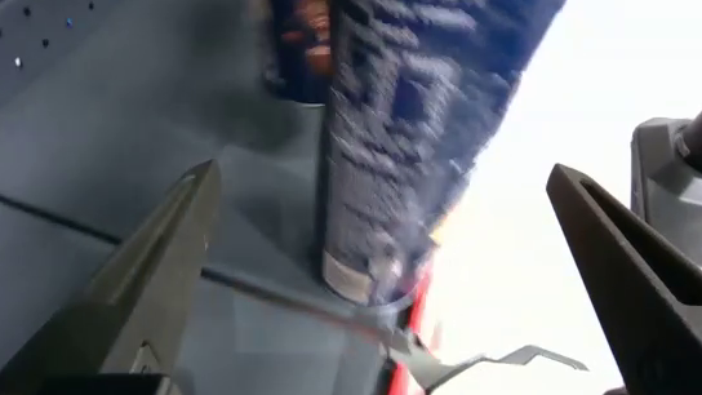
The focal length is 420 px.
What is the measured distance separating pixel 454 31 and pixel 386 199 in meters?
0.061

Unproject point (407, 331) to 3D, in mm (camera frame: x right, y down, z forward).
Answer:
(30, 73, 233)

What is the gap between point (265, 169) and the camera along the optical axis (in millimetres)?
280

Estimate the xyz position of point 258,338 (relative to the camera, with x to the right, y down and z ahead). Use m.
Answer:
(-0.048, 0.073, 0.223)

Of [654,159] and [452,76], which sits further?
[654,159]

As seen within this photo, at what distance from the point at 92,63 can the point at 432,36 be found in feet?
1.046

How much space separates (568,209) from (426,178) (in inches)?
1.57

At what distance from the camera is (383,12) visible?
0.293 feet

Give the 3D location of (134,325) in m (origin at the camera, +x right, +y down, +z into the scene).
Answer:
(-0.038, 0.023, 0.077)

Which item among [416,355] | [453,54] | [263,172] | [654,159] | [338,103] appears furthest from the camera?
[654,159]

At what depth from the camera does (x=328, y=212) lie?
0.167 metres

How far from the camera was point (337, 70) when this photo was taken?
11.2 cm

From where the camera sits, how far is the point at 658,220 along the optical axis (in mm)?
452

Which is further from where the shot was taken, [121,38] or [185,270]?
[121,38]

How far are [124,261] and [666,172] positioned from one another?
1.835 feet

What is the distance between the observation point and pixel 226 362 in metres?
0.215

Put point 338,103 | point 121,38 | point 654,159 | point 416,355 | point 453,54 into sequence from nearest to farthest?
point 453,54
point 338,103
point 416,355
point 121,38
point 654,159

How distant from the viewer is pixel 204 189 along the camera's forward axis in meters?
0.118

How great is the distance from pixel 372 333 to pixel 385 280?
0.050 meters

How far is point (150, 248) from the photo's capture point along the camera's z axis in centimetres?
9.2

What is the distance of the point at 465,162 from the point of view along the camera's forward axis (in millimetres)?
130

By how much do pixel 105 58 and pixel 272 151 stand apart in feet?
0.518
